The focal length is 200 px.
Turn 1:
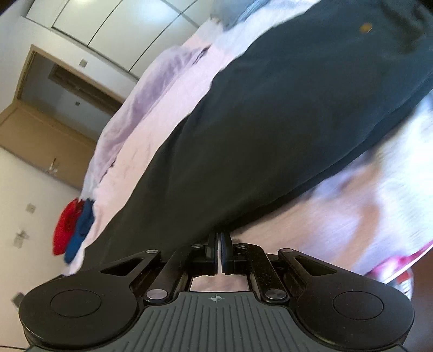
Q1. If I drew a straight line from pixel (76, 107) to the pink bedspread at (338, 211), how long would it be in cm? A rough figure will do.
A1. 317

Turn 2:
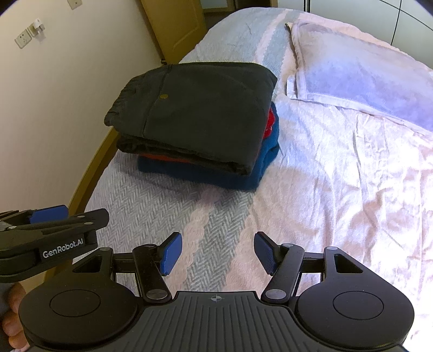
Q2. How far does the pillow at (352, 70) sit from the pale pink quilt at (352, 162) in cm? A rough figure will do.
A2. 27

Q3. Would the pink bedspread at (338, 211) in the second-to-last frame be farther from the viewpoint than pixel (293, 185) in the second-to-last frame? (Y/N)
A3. N

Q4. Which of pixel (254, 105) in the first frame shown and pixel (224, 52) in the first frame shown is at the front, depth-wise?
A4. pixel (254, 105) in the first frame shown

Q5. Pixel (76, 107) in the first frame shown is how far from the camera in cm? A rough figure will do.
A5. 222

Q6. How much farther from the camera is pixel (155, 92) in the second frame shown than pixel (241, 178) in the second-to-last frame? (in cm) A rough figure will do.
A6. 13

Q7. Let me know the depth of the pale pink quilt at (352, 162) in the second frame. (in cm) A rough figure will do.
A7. 37

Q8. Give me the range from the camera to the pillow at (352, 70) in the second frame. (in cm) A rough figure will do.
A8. 38

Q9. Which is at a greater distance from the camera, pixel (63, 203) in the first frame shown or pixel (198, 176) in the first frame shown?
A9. pixel (63, 203) in the first frame shown

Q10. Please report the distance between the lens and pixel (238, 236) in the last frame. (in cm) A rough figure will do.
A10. 35

